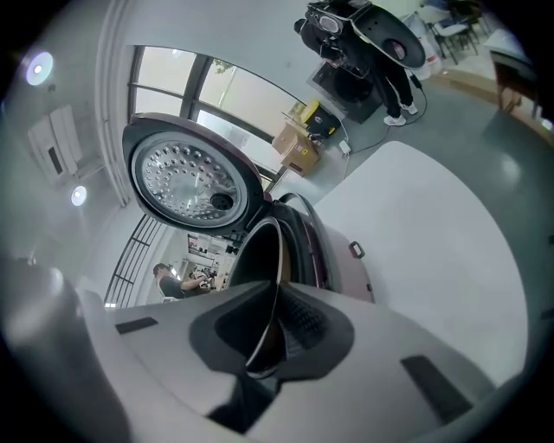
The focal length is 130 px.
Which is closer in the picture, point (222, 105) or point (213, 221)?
point (213, 221)

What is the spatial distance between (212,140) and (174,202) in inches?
7.00

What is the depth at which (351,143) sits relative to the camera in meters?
1.36

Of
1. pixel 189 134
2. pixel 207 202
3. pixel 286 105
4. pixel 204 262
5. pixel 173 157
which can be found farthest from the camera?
pixel 204 262

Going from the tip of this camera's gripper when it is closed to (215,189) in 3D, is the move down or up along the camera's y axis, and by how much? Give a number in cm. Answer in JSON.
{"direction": "up", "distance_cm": 10.6}

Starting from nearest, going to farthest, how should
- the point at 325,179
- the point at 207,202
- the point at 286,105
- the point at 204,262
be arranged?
1. the point at 207,202
2. the point at 325,179
3. the point at 286,105
4. the point at 204,262

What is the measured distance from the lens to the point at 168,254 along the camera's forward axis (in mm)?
3783

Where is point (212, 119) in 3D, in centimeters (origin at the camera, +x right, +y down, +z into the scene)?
(-131.8, -201.8, 211.6)

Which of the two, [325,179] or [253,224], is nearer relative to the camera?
[253,224]

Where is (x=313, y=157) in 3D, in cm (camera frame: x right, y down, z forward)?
(56.4, -95.7, 189.4)

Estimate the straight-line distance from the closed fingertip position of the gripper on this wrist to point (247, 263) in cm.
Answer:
18.1

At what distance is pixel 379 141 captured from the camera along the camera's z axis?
39.37 inches

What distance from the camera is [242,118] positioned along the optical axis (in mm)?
2145

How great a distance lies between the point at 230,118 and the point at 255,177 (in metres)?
2.87

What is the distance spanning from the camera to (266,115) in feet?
6.88

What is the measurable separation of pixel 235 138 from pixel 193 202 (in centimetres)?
288.0

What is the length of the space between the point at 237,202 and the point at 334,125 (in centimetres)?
224.9

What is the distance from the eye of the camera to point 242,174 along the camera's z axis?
188mm

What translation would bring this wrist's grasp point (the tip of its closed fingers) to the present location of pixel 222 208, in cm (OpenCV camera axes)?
(-10.7, -7.4, 15.4)

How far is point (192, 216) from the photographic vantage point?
277mm

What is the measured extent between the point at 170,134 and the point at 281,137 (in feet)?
7.62

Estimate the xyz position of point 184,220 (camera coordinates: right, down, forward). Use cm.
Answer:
(-22.6, 0.2, 28.0)

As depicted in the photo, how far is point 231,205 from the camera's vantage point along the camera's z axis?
9.95 inches

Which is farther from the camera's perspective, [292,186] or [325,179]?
[292,186]

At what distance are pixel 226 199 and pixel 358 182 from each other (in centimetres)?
32.4

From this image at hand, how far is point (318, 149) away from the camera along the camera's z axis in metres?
2.04

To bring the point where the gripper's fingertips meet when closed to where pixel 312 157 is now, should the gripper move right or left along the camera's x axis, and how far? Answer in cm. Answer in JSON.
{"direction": "right", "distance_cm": 54.4}
